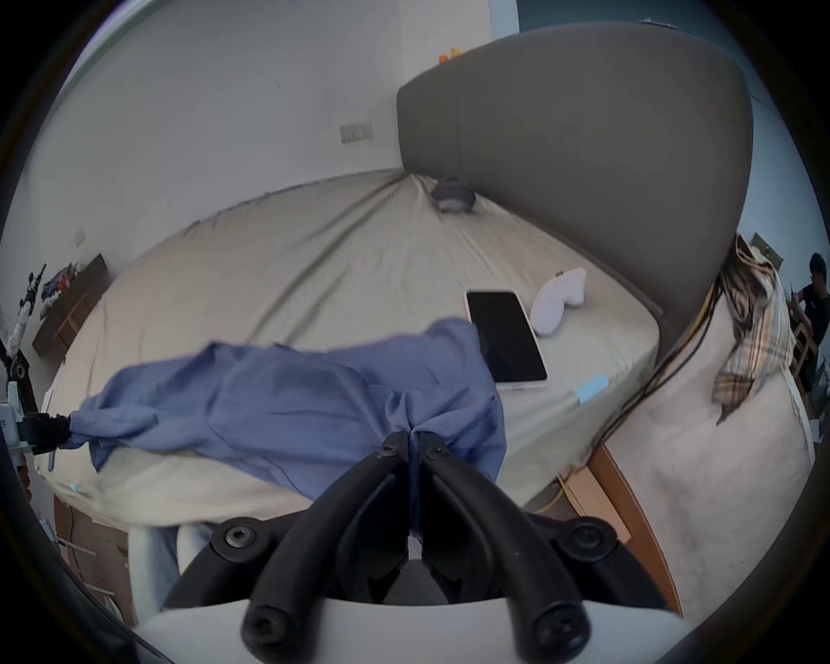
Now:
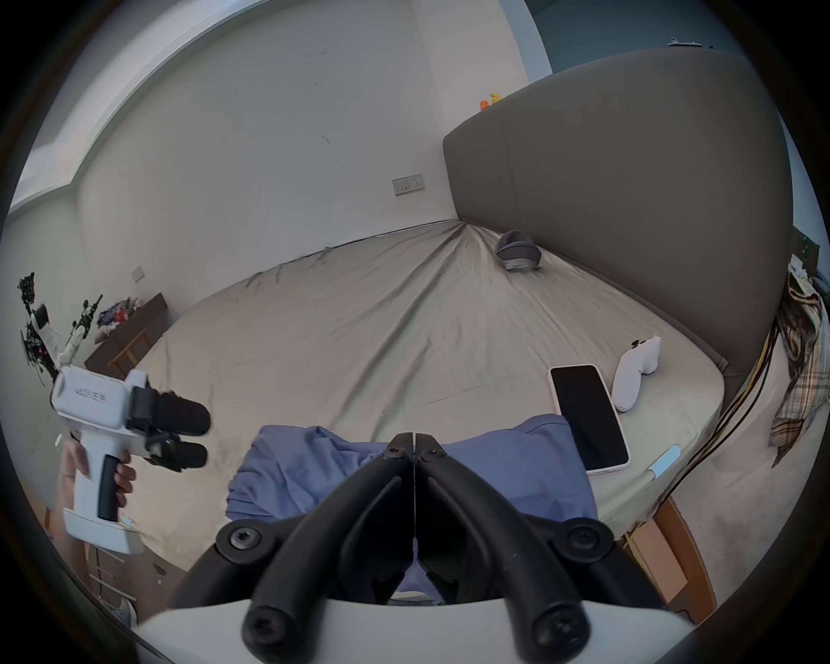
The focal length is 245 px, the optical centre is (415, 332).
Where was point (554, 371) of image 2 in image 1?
[470, 294]
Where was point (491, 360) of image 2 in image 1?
[407, 282]
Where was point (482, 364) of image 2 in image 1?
[398, 285]
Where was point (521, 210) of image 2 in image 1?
[463, 158]
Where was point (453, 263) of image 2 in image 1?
[387, 204]
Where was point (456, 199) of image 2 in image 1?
[403, 150]
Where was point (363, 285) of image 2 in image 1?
[295, 223]
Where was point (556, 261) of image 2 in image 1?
[492, 207]
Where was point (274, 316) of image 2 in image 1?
[206, 258]
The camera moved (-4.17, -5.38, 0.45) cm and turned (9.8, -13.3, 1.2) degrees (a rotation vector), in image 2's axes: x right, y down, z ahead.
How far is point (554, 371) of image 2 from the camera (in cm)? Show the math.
Same point in image 1: (470, 294)
Lens distortion: too large to triangulate
Depth by eye ≈ 29.3 cm
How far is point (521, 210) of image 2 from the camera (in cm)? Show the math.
Same point in image 1: (463, 158)
Lens distortion: too large to triangulate
Depth by eye ≈ 68.0 cm
